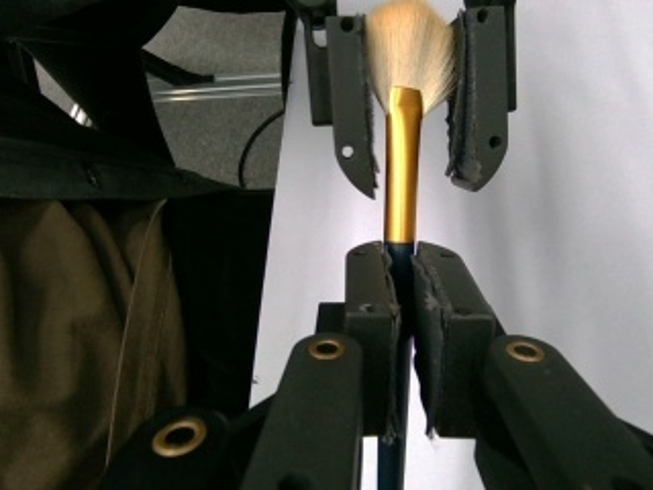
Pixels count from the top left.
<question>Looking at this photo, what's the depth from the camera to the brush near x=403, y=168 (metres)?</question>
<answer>about 0.090 m</answer>
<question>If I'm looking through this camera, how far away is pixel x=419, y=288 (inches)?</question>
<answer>about 3.4 in</answer>
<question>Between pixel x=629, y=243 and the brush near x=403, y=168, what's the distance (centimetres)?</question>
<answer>about 18.7 cm</answer>
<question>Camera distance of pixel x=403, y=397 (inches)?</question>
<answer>about 3.3 in</answer>
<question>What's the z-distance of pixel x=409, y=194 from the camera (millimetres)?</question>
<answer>about 91 mm</answer>
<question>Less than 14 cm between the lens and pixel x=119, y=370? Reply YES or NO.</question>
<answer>NO</answer>
